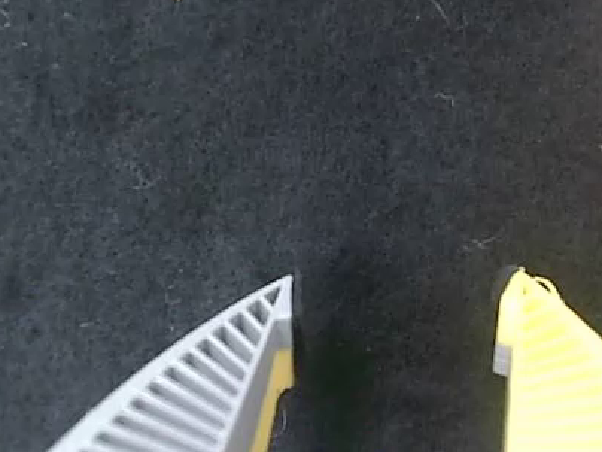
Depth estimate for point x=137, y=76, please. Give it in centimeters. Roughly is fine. Point x=137, y=76 sits about 14 centimeters away.
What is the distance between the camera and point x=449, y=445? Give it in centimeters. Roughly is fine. About 14 centimeters.
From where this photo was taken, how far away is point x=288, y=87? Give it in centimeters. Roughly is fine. The camera is 14 centimeters from point x=288, y=87.
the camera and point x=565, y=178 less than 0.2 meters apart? yep
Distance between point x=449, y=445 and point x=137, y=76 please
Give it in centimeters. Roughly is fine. I'd say 10 centimeters.
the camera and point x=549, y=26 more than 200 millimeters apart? nope
